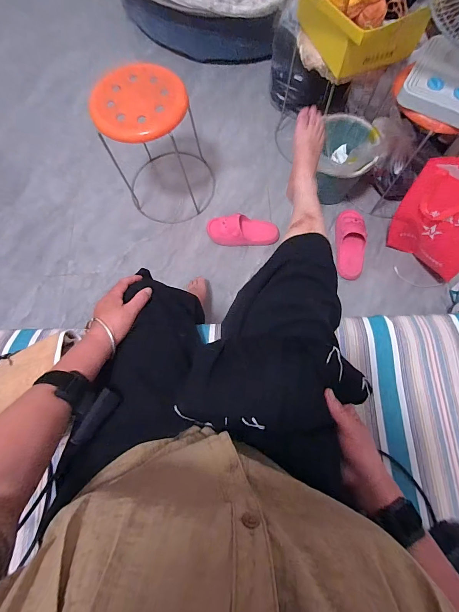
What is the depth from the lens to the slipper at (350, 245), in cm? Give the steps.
Edges: (350, 209), (350, 280)
Physical span parallel to the image plane ≈ 26.5 cm
Span in pixels = 280 - 209 = 71 px
Focal length ≈ 300 px
Depth = focal length × physical span / span in pixels = 300 × 26.5 / 71 = 112.0 cm
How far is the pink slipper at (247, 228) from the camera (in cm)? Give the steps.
Edges: (206, 230), (279, 230)
Physical span parallel to the image plane ≈ 27.5 cm
Span in pixels = 279 - 206 = 73 px
Depth = focal length × physical span / span in pixels = 300 × 27.5 / 73 = 113.0 cm
